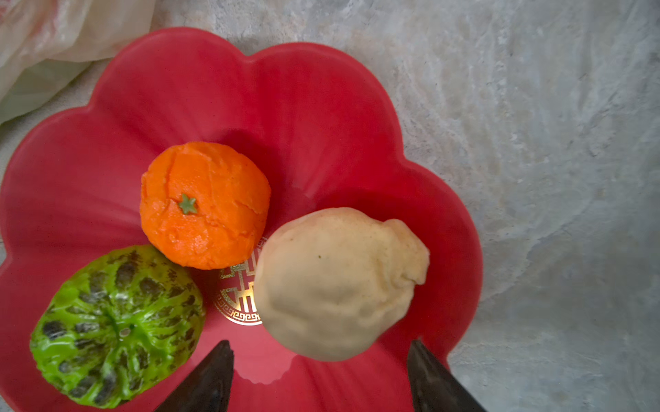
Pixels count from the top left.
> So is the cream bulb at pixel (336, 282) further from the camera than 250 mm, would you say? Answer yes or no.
no
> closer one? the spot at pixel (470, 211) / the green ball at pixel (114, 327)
the green ball at pixel (114, 327)
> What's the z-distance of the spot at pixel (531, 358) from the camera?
149 mm
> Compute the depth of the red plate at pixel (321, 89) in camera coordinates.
119 mm
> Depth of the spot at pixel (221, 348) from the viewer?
82 mm
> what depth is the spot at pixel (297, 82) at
120 mm
